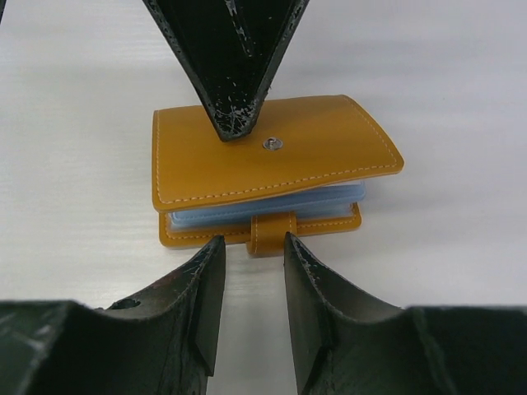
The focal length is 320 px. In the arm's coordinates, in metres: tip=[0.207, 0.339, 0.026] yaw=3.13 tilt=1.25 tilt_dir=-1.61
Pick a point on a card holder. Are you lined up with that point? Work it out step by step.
Card holder: at (244, 191)
Spot straight below the gripper: (254, 245)
Error right in the picture: about -0.007 m
Error up in the picture: about 0.014 m
Picture right, in the arm's axes = (cos(yaw), sin(yaw)) = (cos(3.13), sin(3.13)) = (-1.000, 0.012)
Picture up, in the arm's axes = (-sin(yaw), cos(yaw)) = (-0.012, -1.000)
Move = error right * picture right + error up * picture up = -0.007 * (-1.000, 0.012) + 0.014 * (-0.012, -1.000) = (0.007, -0.014) m
Goal = tip + move = (0.207, 0.339) + (0.007, -0.014) = (0.214, 0.325) m
Length of the move = sqrt(0.007^2 + (-0.014)^2) = 0.016 m
Lined up (within 0.02 m)? 0.016 < 0.02, so yes
